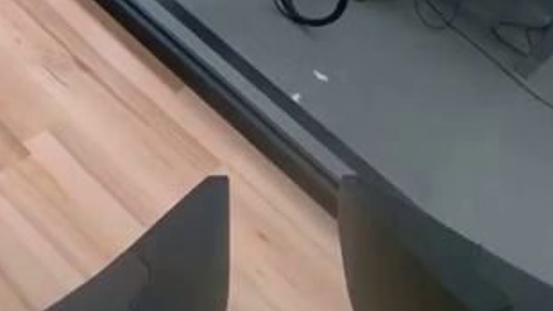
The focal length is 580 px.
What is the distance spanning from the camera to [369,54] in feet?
7.27

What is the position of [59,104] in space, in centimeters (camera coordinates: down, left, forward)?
(-4.0, 17.0, 44.1)

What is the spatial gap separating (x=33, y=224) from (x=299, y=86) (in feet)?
5.23

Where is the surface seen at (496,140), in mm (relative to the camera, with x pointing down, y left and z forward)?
(-61, -804, 2188)

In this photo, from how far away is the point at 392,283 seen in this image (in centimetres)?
8.2

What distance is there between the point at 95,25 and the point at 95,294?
1.607ft

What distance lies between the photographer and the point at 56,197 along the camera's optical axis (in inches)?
15.47

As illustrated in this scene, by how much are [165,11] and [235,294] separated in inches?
64.92

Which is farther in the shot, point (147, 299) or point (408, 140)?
point (408, 140)

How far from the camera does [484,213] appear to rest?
6.230 feet

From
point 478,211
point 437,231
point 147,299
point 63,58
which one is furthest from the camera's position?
point 478,211

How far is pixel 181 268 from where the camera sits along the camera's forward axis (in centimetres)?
6.9

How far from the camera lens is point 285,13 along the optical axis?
2170 mm

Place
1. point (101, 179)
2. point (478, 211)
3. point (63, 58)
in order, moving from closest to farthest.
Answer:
point (101, 179) → point (63, 58) → point (478, 211)

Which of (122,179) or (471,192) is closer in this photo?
(122,179)

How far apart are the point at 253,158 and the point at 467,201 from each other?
155.2cm

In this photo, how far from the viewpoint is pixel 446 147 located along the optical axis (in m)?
2.04

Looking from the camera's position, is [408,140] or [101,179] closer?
[101,179]

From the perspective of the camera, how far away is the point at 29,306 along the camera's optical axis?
34.4cm

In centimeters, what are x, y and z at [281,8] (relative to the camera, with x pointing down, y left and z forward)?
(-56.6, -1.8, 217.7)

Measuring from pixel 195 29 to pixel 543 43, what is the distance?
5.033 ft

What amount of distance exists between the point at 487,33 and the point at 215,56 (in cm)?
147.7

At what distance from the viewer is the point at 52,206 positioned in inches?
15.29
